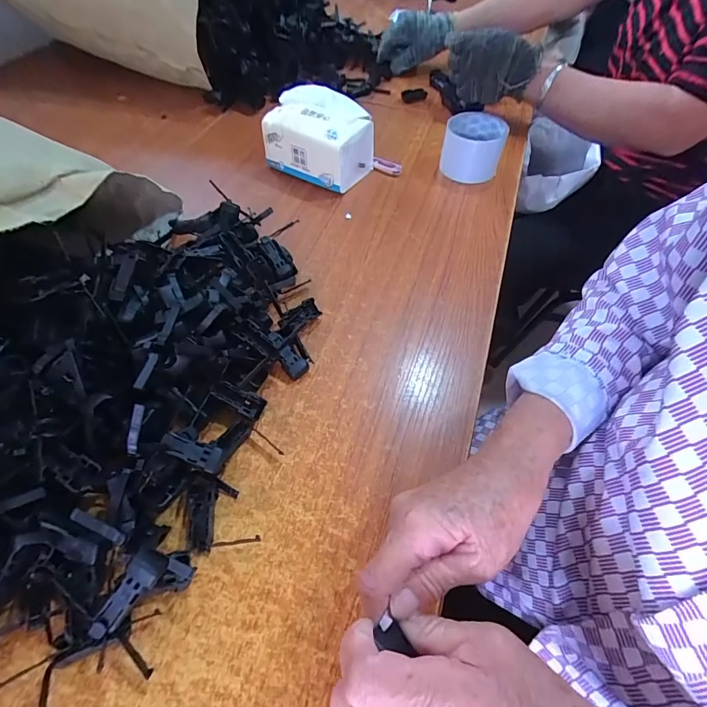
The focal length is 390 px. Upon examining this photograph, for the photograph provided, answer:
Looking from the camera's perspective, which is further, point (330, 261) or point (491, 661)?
point (330, 261)

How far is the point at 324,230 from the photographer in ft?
1.647

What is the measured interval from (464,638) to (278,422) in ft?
0.691

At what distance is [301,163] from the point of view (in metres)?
0.537

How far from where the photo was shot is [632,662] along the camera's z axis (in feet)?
0.768

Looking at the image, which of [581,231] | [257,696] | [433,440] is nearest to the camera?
[257,696]

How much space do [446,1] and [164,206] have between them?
112.0 cm

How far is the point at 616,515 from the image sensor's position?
0.254m

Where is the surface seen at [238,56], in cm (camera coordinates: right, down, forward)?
(-18.7, -48.1, 63.1)

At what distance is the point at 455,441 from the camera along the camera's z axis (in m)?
0.342

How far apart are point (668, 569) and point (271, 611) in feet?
0.783

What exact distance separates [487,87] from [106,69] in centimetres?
71.6

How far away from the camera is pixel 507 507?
223 mm

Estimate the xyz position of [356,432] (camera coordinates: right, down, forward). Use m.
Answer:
(0.003, 0.070, 0.346)

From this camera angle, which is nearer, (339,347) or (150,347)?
(150,347)

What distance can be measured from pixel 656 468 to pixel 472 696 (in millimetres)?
144

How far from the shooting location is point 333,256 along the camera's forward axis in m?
0.476

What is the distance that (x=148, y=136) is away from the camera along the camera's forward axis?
2.111 feet

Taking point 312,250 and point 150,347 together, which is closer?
point 150,347

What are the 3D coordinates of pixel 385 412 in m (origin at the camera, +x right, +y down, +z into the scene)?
(0.029, 0.055, 0.359)

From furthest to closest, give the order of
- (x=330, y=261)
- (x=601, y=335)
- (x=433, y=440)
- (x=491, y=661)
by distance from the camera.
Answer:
(x=330, y=261) > (x=433, y=440) > (x=601, y=335) > (x=491, y=661)

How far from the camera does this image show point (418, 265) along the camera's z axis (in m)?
0.462
